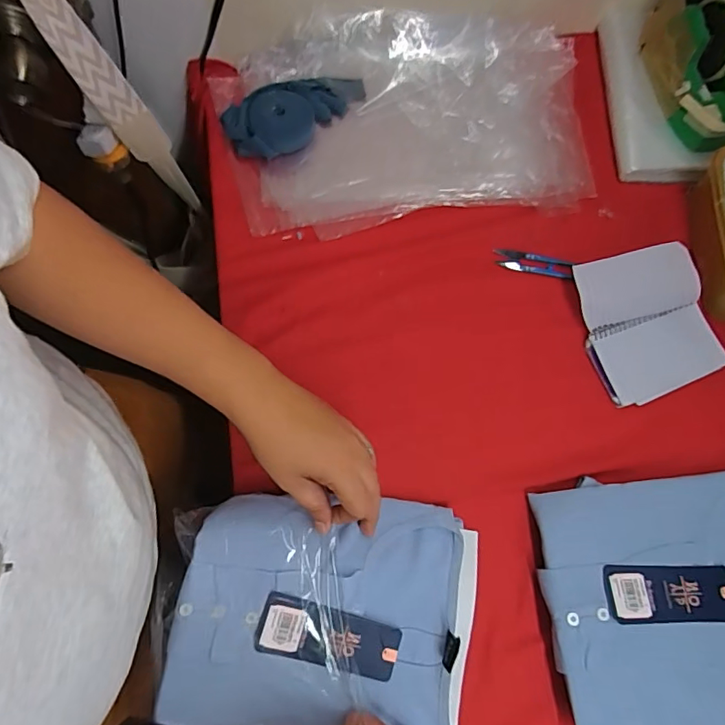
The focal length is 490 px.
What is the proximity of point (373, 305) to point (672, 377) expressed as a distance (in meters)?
0.34

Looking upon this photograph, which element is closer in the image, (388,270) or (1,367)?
(1,367)

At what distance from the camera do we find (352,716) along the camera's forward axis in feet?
1.36

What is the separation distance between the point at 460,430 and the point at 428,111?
0.39 meters

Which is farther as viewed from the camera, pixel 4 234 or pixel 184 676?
pixel 184 676

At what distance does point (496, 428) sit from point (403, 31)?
1.609 ft

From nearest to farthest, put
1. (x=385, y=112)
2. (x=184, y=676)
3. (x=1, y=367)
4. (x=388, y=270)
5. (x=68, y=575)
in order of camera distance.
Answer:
(x=1, y=367) < (x=68, y=575) < (x=184, y=676) < (x=388, y=270) < (x=385, y=112)

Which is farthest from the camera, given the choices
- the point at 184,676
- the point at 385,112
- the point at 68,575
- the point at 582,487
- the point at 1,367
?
the point at 385,112

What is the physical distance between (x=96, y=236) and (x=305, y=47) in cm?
42.8

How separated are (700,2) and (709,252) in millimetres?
290

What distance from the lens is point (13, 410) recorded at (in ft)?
0.74

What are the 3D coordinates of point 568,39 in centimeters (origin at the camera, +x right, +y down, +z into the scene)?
(27.1, -42.5, 62.0)

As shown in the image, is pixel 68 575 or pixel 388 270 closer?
pixel 68 575

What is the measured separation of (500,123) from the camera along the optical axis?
592 mm

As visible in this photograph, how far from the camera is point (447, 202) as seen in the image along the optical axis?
0.57m

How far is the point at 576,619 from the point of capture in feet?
1.40

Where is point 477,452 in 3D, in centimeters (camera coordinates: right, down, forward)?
(11.9, 9.3, 50.2)

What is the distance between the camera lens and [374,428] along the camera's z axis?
511 millimetres

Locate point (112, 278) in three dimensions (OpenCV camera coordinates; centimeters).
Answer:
(-17.8, -6.1, 35.5)

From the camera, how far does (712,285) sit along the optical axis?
21.23 inches

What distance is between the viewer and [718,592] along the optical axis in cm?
44.4

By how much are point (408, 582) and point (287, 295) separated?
0.32 metres

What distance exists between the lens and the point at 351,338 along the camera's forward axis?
537 mm
